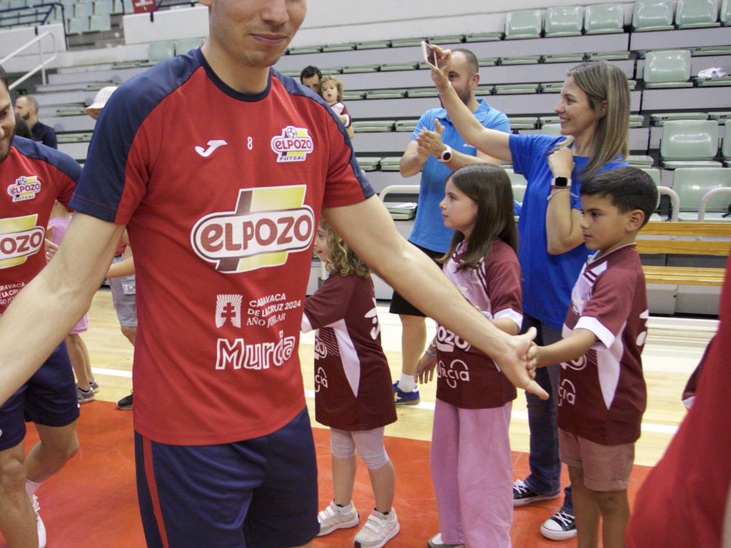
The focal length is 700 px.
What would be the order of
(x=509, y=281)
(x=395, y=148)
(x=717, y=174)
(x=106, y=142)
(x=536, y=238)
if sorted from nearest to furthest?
(x=106, y=142) < (x=509, y=281) < (x=536, y=238) < (x=717, y=174) < (x=395, y=148)

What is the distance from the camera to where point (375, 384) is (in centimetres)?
281

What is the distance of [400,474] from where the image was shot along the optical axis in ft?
12.1

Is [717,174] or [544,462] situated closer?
[544,462]

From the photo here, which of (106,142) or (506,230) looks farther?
(506,230)

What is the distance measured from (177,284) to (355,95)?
9531mm

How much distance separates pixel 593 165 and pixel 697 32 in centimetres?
866

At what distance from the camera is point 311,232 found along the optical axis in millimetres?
1695

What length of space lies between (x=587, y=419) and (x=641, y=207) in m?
0.71

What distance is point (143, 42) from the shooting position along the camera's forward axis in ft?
42.7

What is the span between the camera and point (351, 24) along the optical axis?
12084mm

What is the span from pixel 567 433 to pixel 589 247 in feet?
2.81

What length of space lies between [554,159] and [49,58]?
12911 millimetres

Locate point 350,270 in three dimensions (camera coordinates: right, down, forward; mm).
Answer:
(-69, -11, 2773)

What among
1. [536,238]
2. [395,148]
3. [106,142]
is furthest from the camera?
[395,148]

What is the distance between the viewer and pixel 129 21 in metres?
13.1

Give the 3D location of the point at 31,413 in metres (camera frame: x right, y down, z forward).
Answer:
(-1.29, 0.54, 2.55)

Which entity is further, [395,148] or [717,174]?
[395,148]

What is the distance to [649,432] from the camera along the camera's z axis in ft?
13.4

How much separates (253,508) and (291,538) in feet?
0.44

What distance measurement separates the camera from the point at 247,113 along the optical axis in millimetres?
1587

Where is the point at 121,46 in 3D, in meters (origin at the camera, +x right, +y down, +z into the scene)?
(-4.80, -4.42, 13.44)

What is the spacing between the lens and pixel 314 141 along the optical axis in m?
1.71
